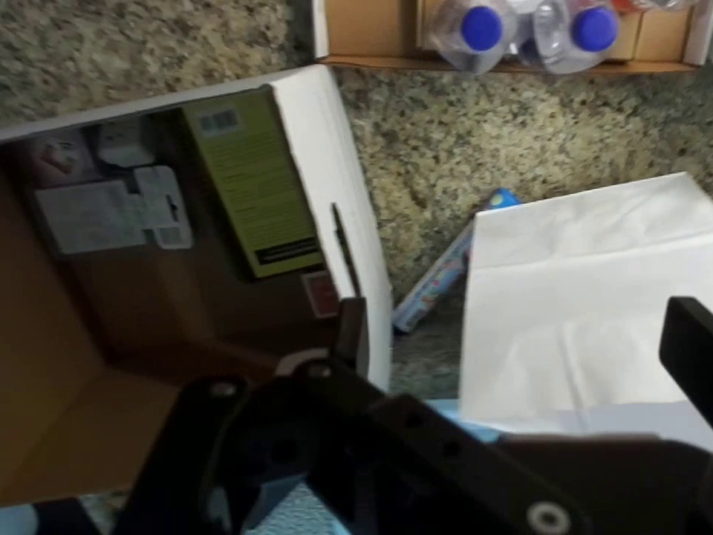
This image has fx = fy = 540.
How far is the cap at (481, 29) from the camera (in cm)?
38.6
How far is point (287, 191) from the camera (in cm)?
60.9
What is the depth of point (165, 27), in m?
0.580
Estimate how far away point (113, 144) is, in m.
0.577
